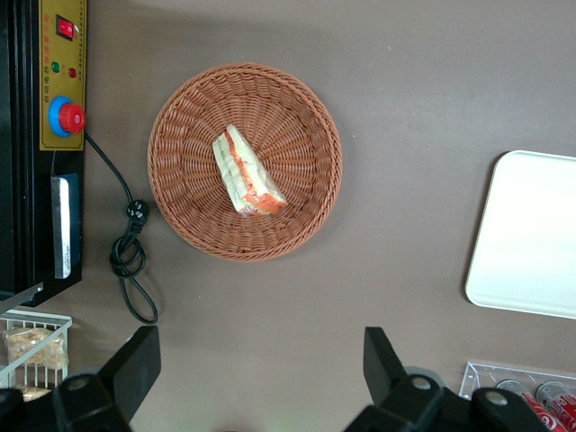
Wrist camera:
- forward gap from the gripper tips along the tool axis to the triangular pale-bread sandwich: 325 millimeters
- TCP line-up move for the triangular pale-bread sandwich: 45 millimeters left; 65 millimeters up
